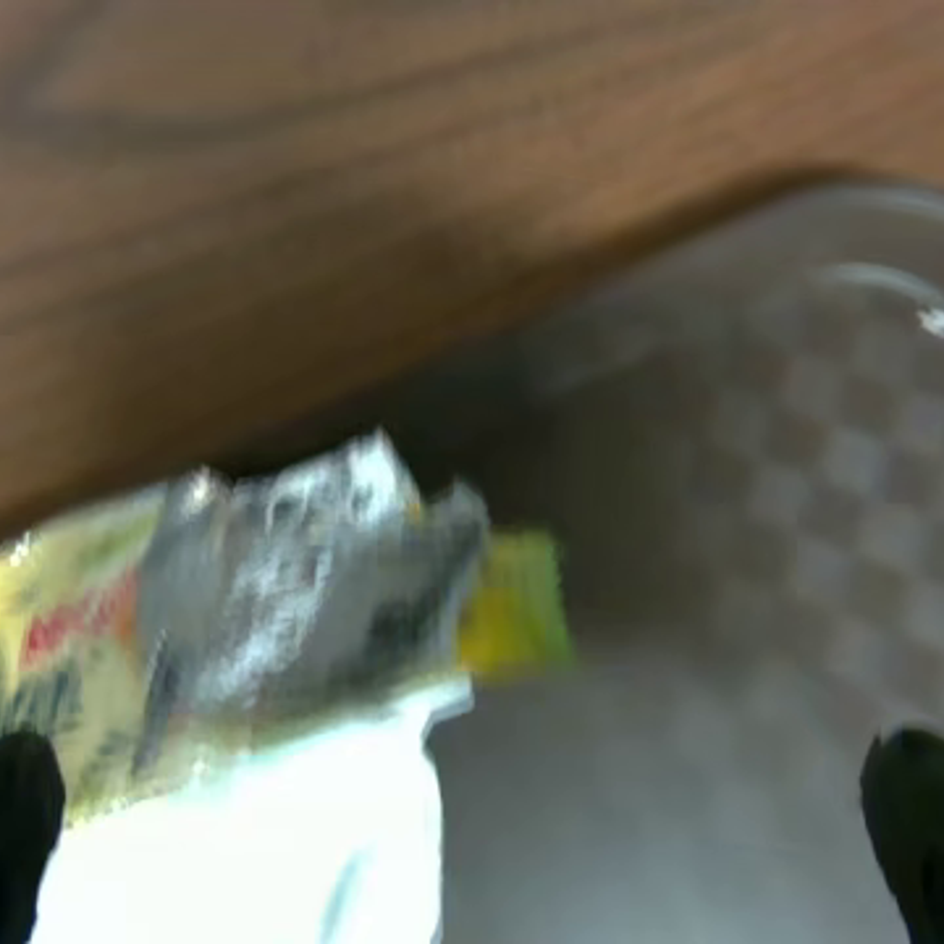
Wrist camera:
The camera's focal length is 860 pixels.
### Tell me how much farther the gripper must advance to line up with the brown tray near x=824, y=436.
Around 9.7 cm forward.

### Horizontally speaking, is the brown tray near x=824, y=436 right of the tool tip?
yes

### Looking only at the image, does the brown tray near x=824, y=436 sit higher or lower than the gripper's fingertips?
In the image, the brown tray near x=824, y=436 appears higher than the gripper's fingertips.

